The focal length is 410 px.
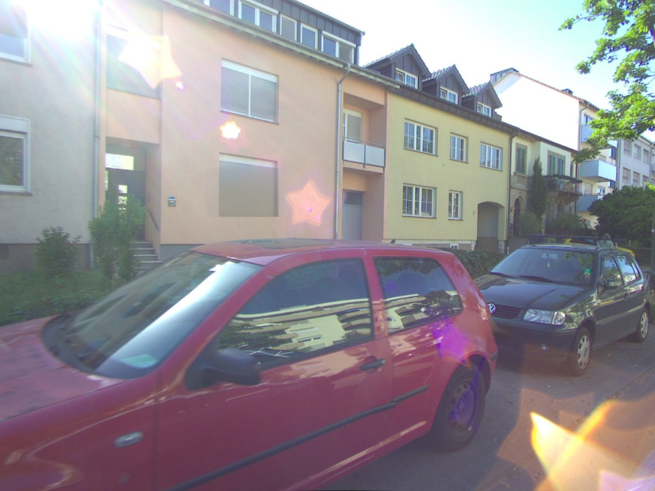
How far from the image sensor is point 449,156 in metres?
21.1

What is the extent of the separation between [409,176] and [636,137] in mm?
9413

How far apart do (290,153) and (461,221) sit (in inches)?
440

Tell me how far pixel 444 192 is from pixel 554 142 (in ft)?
40.8

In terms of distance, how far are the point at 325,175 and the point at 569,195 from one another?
66.4ft

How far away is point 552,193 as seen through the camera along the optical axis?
87.0 ft

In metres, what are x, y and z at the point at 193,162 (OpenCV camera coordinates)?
(-4.22, -2.50, 12.94)

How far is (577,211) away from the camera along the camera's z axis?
104 feet

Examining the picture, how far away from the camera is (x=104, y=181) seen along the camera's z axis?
42.8ft

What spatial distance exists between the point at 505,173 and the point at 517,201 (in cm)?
328

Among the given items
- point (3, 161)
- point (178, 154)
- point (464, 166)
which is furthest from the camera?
point (464, 166)

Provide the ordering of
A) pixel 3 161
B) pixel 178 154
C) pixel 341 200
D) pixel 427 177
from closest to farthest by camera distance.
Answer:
pixel 178 154
pixel 3 161
pixel 341 200
pixel 427 177

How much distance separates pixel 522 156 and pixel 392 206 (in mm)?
12899

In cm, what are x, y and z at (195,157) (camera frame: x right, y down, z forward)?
(-415, -267, 1298)

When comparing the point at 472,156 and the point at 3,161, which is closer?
the point at 3,161

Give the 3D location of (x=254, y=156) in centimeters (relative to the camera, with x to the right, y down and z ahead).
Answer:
(-254, -300, 1427)

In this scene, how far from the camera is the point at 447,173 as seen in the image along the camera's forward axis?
20931mm

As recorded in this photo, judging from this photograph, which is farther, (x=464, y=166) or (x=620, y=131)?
(x=464, y=166)

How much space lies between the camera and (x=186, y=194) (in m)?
12.9

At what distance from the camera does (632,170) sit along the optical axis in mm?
40382

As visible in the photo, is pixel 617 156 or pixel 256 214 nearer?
pixel 256 214

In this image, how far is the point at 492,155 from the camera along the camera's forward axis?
2391 cm

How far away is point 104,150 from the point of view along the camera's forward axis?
1301 centimetres
